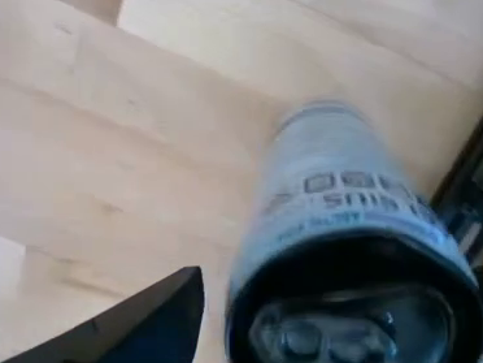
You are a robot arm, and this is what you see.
Give me the range from the camera to the can at pixel (356, 331).
A: 9 cm B: 14 cm C: 39 cm D: 23 cm
A
